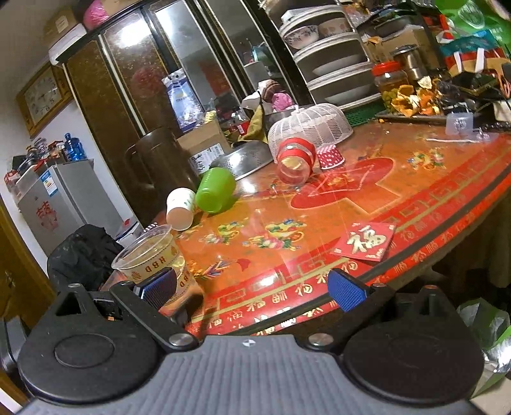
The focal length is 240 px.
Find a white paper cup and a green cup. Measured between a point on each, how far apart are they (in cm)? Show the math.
White paper cup: at (180, 209), depth: about 42.0 cm
Green cup: at (216, 190), depth: about 42.2 cm
Offset in the image plane: about 7.3 cm
Depth offset = 42.2 - 42.0 = 0.2 cm
Total distance = sqrt(offset in the image plane^2 + depth offset^2) = sqrt(7.3^2 + 0.2^2) = 7.3 cm
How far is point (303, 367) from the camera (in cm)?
4.7
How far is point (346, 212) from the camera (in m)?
0.24
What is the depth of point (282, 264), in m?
0.22
